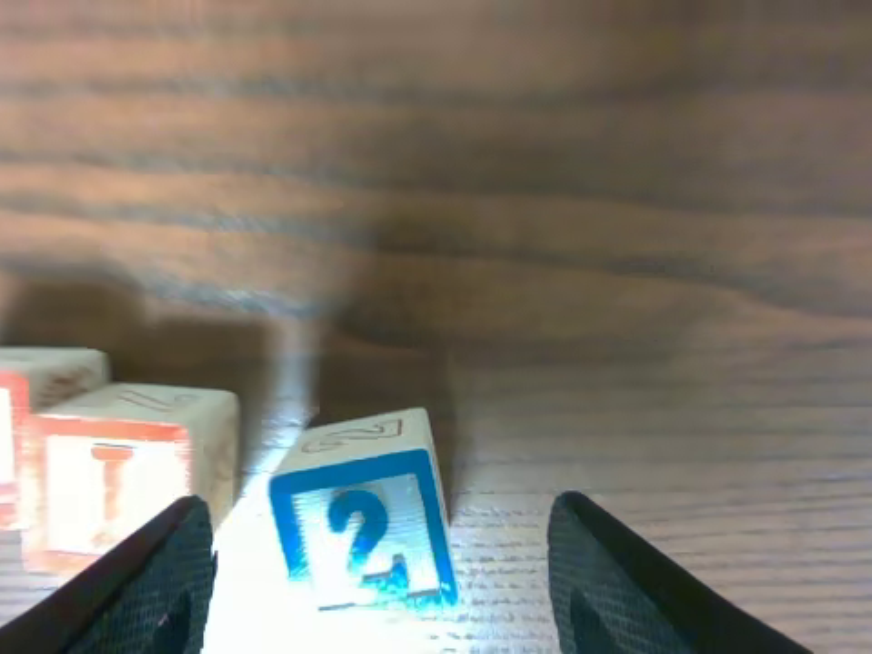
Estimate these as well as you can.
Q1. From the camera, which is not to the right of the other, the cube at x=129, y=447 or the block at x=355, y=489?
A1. the cube

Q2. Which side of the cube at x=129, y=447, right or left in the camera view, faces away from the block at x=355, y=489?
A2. left

